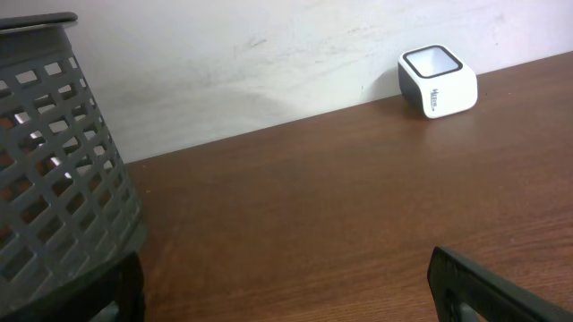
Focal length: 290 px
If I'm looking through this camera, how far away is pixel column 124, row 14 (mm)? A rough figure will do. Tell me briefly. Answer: 525 millimeters or so.
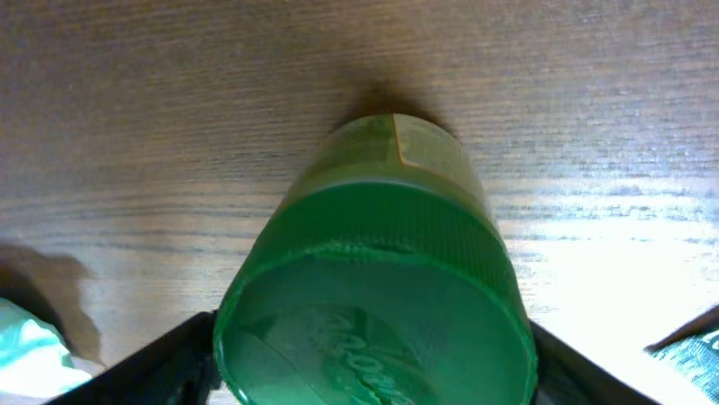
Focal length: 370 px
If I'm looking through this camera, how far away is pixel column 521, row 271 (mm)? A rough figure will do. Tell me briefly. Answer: 156 millimeters or so.
